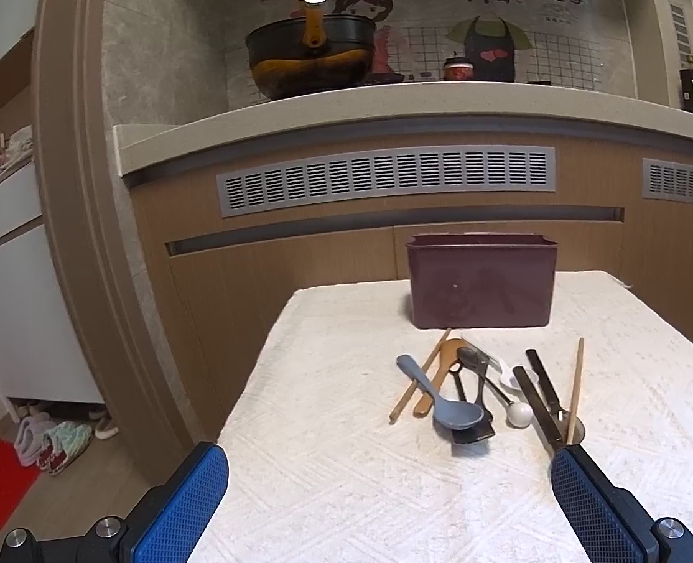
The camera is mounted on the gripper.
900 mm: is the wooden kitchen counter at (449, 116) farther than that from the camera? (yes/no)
no
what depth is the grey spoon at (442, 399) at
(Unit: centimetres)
32.1 cm, roughly.
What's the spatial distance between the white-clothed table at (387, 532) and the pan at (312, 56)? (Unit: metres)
About 0.812 m, straight-line.
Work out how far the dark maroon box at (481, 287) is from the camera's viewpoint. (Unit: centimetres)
I'd estimate 43.9 cm.
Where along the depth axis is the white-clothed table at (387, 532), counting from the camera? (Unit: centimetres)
Roughly 20.6 cm.
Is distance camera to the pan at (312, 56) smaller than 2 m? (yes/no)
yes
